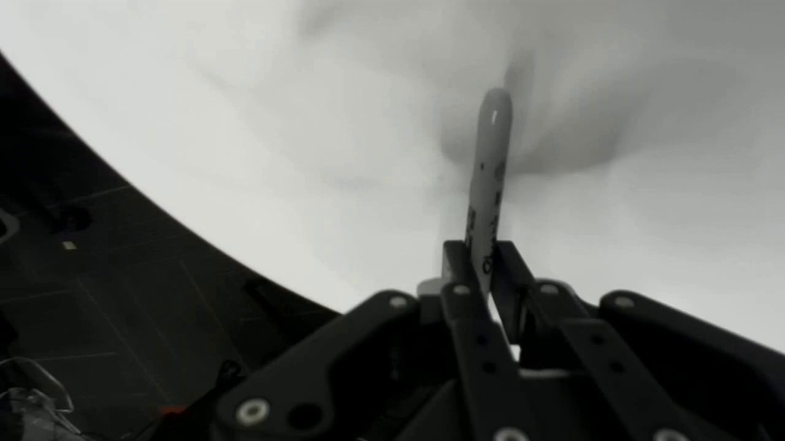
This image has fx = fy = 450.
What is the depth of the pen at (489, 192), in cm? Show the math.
Actual size ~ 1.1 cm
Edge pixels: (470, 190), (501, 194)
Apparent size = sqrt((501 - 470)**2 + (194 - 190)**2) = 31 px
Distance from the camera = focal length * actual size / apparent size = 450 * 1.1 / 31 = 16.0 cm
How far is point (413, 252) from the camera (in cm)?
23.4
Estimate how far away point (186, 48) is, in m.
0.207
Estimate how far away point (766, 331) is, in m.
0.211
